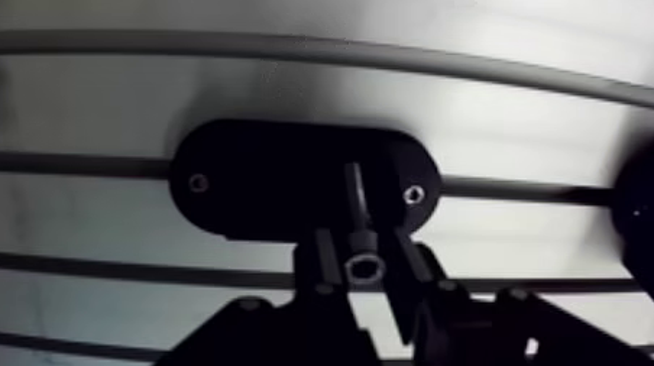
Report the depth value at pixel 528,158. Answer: Approx. 0.226 m
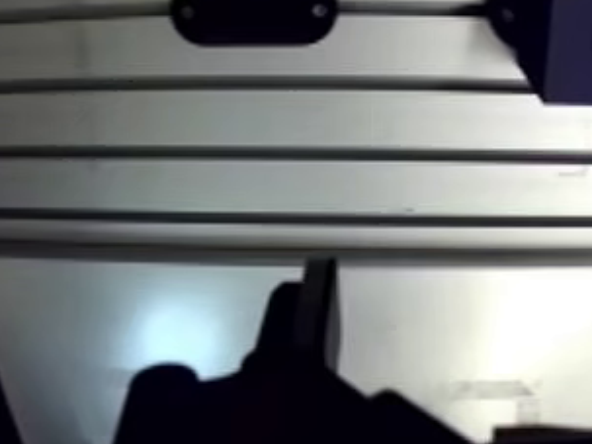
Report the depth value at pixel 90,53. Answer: Approx. 0.483 m
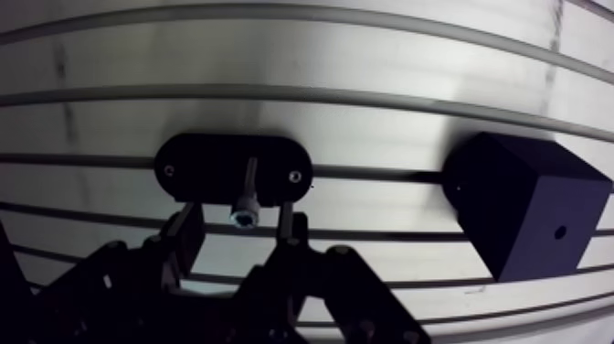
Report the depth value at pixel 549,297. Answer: Approx. 0.299 m
